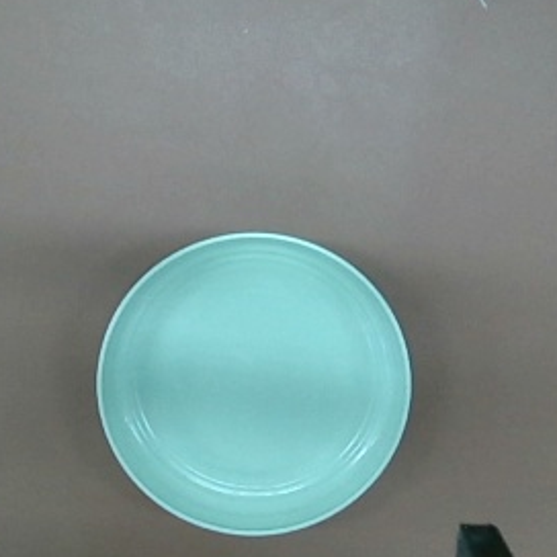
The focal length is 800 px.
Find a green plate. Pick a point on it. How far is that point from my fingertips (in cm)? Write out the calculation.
Where the fingertips would meet: pixel (224, 542), depth ~ 16.4 cm
Green plate: pixel (252, 381), depth ~ 52.3 cm
Forward = object depth - fingertip depth = 52.3 - 16.4 = 35.9 cm
Right of the fingertips ~ -0.4 cm
Down from the fingertips ~ 3.0 cm
Straight-line distance = sqrt(forward**2 + right**2 + down**2) = sqrt(35.9**2 + (-0.4)**2 + 3.0**2) = 36.0 cm
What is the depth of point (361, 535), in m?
0.543
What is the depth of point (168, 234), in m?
0.514
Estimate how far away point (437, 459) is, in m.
0.536
